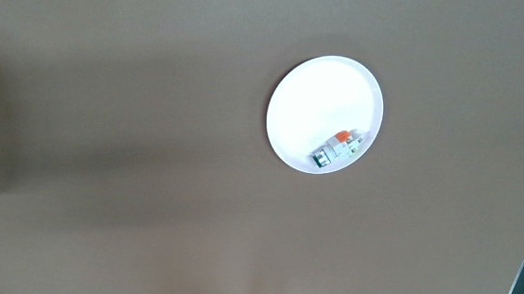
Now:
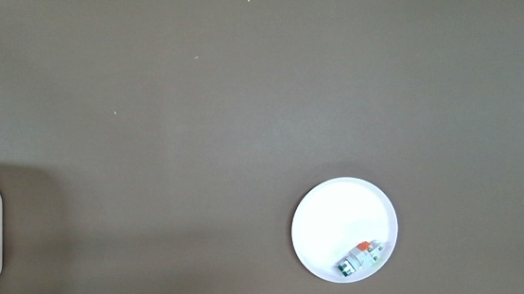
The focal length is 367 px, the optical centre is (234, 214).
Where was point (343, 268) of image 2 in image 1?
[318, 159]
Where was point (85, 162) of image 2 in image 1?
[14, 21]
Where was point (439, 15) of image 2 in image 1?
out of view
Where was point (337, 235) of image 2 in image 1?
[316, 123]
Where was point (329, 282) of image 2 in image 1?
[303, 172]
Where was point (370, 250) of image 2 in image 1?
[349, 141]
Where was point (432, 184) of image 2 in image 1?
[430, 68]
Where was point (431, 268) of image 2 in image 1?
[408, 161]
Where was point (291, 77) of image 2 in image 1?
out of view
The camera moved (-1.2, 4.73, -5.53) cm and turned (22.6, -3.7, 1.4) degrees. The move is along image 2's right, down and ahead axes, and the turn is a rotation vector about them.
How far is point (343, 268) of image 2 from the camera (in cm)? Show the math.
Same point in image 1: (318, 159)
Lens distortion: small
Without the rotation = (318, 159) rotated by (-22.6, 3.7, -1.4) degrees = (346, 304)
Disparity in y = 304 - 268 = 36 px
Pixels from centre = 304 - 214 = 90 px
Depth = (focal length * move down - pixels from centre * move ahead) / disparity = (367 * 4.73 - 90 * (-5.53)) / 36 = (1735.91 - (-497.7)) / 36 = 2233.61 / 36 = 62.0 cm
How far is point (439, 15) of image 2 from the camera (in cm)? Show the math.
Same point in image 1: out of view, so can't triangulate
Depth ~ 61.2 cm
